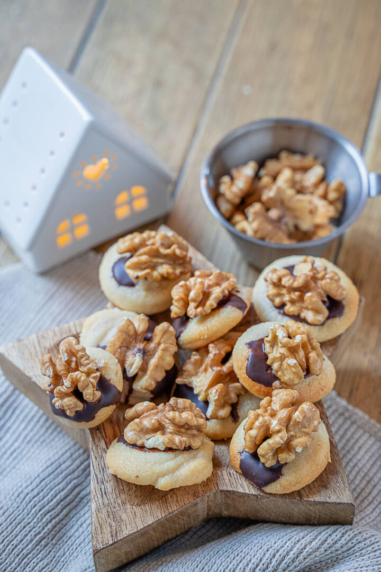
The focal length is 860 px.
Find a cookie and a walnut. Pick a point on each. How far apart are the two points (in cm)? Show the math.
Cookie: at (281, 445), depth ≈ 32.8 cm
Walnut: at (165, 425), depth ≈ 33.8 cm
Offset across the image ≈ 4.5 cm
Depth offset = 33.8 − 32.8 = 1.0 cm
Total distance = √(offset across the image² + depth offset²) = √(4.5² + 1.0²) = 4.6 cm
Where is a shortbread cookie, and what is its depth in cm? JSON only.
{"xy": [163, 445], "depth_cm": 33.2}
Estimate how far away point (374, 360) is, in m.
0.45
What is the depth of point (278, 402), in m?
0.34
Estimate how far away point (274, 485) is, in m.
0.33
